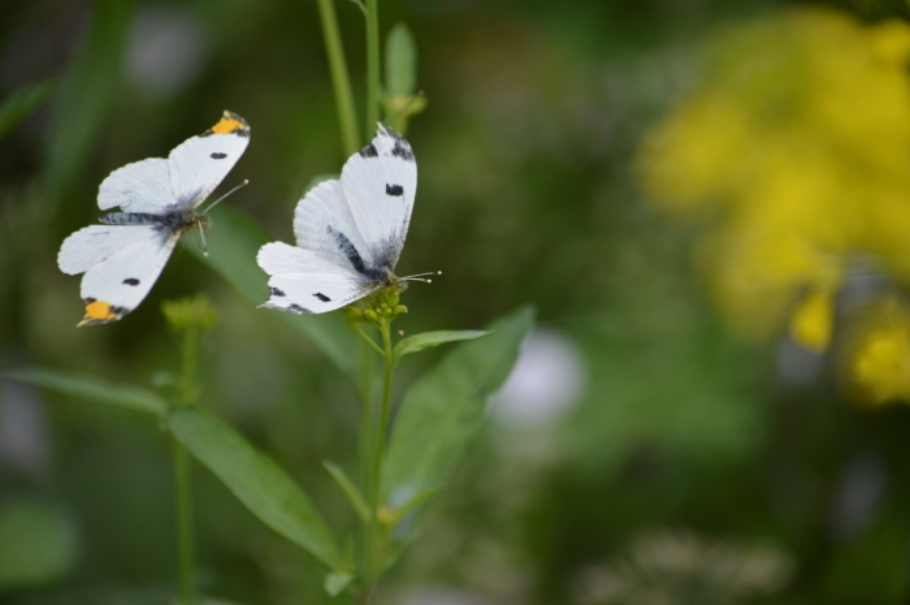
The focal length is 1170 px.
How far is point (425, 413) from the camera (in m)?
0.221
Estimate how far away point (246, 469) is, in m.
0.202
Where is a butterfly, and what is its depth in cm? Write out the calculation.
Position in the image: (148, 219)
Edge pixels: (81, 323), (237, 115)
Size in pixels = √((237 − 81)² + (323 − 115)²) = 260 px
Physical size ≈ 4.2 cm
Depth = focal length × physical size / size in pixels = 1170 × 4.2 / 260 = 18.9 cm
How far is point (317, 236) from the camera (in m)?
0.196
